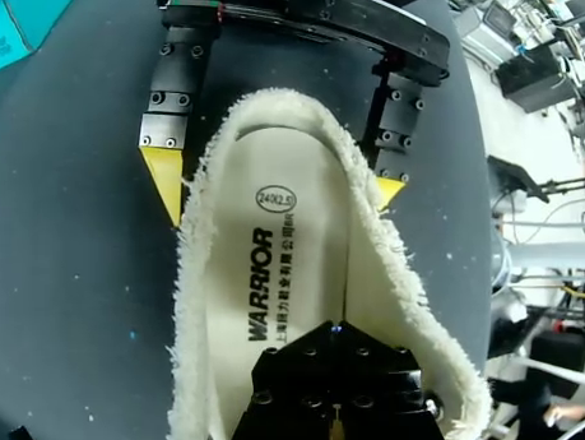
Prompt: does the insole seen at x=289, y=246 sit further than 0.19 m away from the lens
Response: Nope

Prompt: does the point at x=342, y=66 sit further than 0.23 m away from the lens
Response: Nope

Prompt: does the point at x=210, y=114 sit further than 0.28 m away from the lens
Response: Nope

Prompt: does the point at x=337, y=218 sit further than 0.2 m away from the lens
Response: Nope

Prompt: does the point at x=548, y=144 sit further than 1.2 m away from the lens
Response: Yep

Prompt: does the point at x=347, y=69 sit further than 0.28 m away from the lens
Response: Nope

